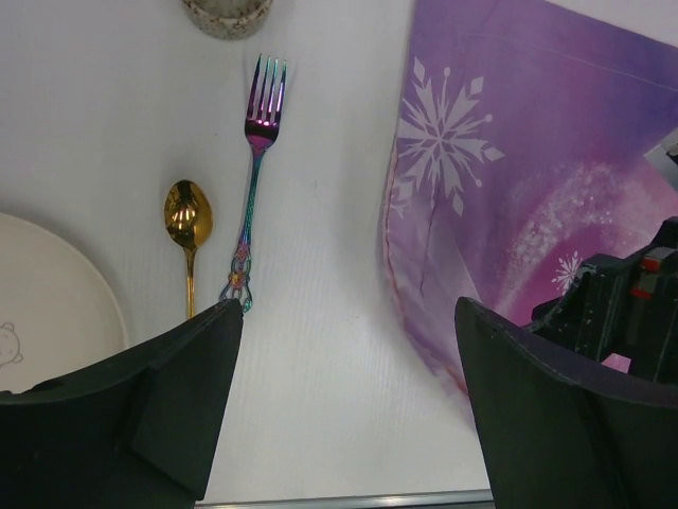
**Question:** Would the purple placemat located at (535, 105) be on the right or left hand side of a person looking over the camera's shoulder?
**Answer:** Right.

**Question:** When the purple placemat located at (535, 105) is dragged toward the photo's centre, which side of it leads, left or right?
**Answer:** Left.

